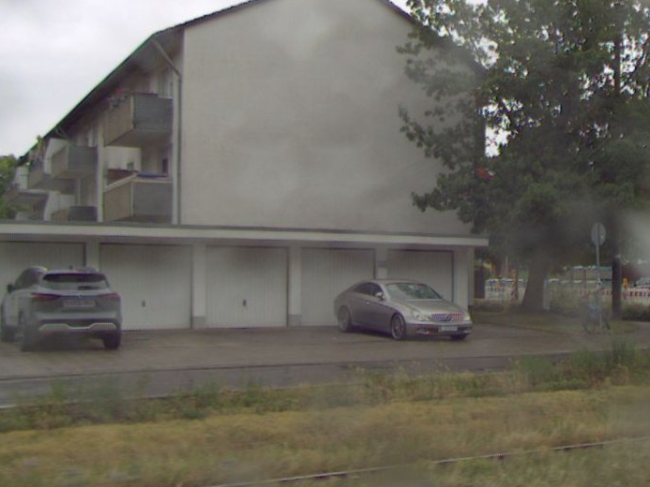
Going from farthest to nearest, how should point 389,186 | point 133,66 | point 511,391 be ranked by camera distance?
point 133,66 > point 389,186 > point 511,391

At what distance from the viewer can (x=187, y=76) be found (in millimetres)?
30733

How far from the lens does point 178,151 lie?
100ft

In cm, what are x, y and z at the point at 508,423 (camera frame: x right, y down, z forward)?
(188, 176, 923)

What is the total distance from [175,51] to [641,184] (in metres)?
15.9

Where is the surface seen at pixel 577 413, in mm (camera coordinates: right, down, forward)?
(2642, 1715, 9432)

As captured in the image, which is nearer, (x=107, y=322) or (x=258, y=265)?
(x=107, y=322)

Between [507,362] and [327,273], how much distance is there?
13905 mm

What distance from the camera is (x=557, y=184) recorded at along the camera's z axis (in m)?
26.0

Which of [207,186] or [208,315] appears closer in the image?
[208,315]

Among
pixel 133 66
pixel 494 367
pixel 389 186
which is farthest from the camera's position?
pixel 133 66

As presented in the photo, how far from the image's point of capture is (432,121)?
34.6 m

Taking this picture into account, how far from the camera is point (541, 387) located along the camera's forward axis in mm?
11697

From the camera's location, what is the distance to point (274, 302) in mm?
25765

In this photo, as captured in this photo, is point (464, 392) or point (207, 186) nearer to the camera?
point (464, 392)

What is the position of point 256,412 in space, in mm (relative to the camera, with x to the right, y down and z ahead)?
(-709, 1726, 9850)

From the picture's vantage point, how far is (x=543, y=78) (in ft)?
93.1

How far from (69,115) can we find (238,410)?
4172cm

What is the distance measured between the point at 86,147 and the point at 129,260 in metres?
21.0

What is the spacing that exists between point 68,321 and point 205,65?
14.9m

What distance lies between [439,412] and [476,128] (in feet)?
92.0

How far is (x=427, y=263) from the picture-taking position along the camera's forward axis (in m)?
27.7

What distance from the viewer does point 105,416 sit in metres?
10.0
